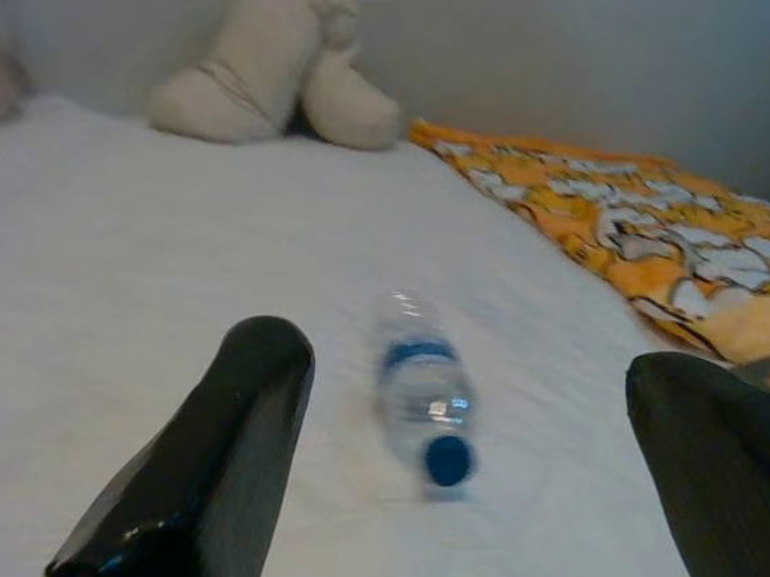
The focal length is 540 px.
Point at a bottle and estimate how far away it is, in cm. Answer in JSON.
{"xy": [424, 388], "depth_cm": 35.9}
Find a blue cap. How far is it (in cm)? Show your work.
Pixel: (448, 458)
Edge pixels: (448, 435), (448, 485)
Apparent span = 485 - 435 = 50 px
Actual span ≈ 3.0 cm
Distance = focal length · actual span / apparent span = 540 · 3.0 / 50 = 32.4 cm
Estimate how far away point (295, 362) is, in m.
0.09
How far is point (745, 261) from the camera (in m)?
0.84
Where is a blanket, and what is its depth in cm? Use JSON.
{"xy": [734, 273], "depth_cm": 76.1}
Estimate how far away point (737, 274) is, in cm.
75.8
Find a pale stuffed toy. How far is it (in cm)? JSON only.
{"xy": [282, 53], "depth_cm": 102.1}
